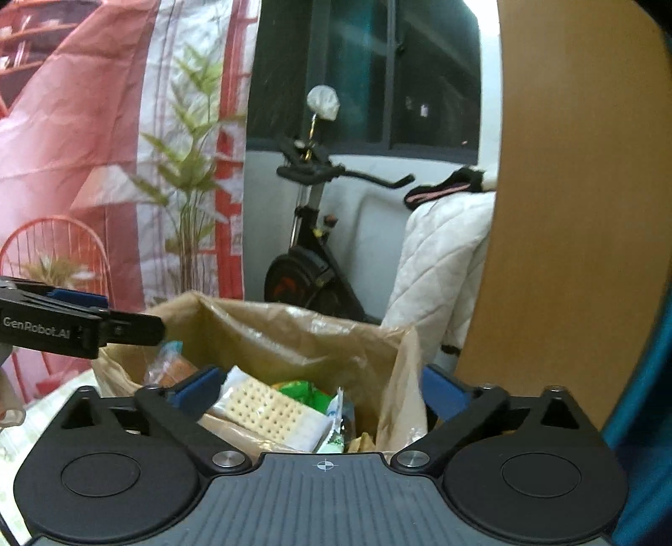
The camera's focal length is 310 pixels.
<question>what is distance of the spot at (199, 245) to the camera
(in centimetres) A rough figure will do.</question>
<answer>It's 103 cm away.</answer>
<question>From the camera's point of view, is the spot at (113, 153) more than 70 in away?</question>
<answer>no</answer>
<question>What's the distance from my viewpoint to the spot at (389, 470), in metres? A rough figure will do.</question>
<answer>Its depth is about 0.05 m.</answer>
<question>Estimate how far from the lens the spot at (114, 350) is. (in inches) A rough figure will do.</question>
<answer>The spot at (114, 350) sits about 10 in away.</answer>
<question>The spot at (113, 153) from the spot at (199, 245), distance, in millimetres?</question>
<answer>Approximately 451 mm.</answer>
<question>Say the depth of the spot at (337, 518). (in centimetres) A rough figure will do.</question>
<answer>Estimated at 4 cm.</answer>
